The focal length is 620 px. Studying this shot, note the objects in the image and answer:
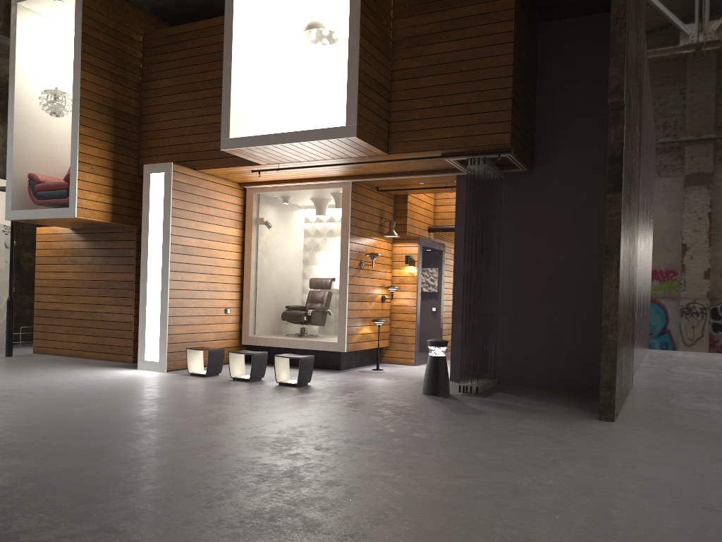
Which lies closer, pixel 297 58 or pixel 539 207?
pixel 539 207

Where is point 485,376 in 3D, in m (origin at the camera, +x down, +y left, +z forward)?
(0.97, -1.62, 8.14)

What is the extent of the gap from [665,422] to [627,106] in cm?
330

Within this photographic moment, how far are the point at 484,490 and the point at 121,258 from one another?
8156mm

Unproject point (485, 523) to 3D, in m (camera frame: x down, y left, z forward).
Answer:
(1.18, -0.66, 3.32)

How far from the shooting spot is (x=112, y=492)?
3.64m

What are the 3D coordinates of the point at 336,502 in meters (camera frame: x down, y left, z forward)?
(1.15, 0.14, 3.59)

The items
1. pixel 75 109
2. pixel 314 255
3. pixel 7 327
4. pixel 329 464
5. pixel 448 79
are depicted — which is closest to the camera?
pixel 329 464

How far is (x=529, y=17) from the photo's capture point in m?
8.15

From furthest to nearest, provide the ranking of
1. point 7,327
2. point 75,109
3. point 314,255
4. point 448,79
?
point 314,255 > point 7,327 > point 75,109 > point 448,79

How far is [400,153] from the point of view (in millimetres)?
8094

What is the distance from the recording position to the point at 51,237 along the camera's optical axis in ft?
36.2

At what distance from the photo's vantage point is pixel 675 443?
544cm

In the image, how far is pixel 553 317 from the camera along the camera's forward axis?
857 centimetres

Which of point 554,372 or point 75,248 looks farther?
point 75,248

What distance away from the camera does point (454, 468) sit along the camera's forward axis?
440cm

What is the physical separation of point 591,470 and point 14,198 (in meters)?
9.29

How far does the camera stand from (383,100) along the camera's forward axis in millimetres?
7981

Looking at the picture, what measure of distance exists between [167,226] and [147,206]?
0.52 metres

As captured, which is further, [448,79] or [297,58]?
[297,58]

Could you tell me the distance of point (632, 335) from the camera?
28.6 ft

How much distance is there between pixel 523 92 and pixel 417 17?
1660mm

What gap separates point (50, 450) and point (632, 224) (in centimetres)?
707
